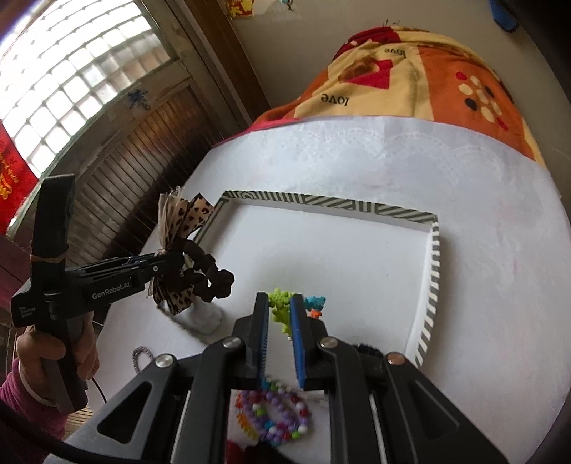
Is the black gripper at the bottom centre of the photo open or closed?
Slightly open

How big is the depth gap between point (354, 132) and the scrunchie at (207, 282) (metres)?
0.082

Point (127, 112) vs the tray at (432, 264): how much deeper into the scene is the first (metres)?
0.177

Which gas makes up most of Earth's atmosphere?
Nitrogen makes up most of Earth's atmosphere.

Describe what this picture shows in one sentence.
Two black grippers, one of them held by a person's hand, are being used around a pale tray with a striped rim and some colourful soft items on a white-covered surface.

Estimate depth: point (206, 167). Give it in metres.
0.490

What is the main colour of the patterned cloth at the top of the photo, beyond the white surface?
Orange-yellow

